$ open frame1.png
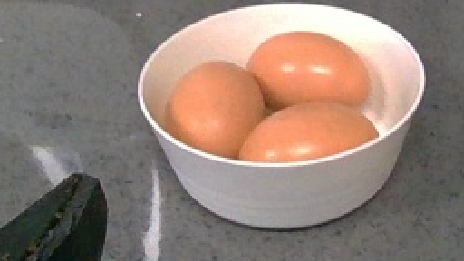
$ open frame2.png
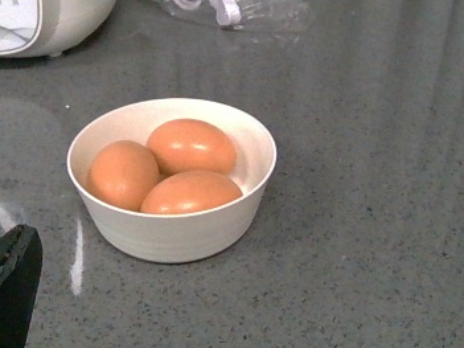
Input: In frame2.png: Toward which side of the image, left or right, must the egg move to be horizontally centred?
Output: right
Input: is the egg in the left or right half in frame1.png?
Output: right
